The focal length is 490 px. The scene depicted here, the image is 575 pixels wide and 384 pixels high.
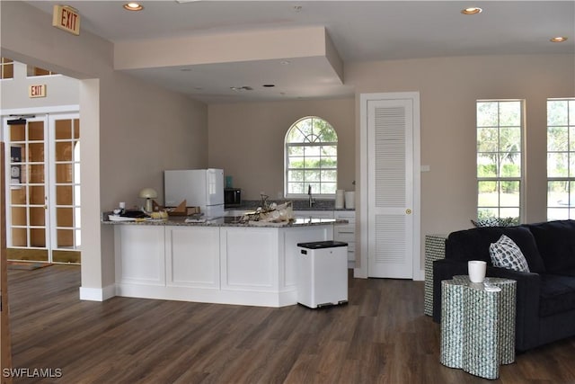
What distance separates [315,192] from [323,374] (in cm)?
484

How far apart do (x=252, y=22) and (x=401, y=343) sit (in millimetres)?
3179

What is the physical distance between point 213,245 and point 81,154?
5.63ft

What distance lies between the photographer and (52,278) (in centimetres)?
626

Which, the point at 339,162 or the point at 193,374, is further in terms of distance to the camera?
the point at 339,162

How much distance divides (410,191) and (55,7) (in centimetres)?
437

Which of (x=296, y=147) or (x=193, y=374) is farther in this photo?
(x=296, y=147)

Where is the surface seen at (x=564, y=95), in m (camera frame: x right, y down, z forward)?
(3.39, -1.18, 5.98)

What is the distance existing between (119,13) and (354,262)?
14.0ft

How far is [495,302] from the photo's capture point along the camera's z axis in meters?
3.12

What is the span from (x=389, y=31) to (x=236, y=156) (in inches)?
150

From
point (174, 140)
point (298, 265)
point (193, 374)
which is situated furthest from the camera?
point (174, 140)

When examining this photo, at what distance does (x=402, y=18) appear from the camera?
15.0 feet

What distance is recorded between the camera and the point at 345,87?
658 centimetres

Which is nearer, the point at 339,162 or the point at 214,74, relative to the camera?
the point at 214,74

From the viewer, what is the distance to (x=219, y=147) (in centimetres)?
817

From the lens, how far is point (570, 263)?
4457 millimetres

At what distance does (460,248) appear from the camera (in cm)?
414

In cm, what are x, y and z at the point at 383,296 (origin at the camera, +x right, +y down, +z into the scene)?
(105, 114, 535)

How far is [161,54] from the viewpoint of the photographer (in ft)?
17.2

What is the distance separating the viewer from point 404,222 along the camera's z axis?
6.22 m

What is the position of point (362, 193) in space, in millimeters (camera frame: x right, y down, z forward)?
(967, 23, 6289)

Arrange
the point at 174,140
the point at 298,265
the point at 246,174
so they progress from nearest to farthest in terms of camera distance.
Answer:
the point at 298,265
the point at 174,140
the point at 246,174
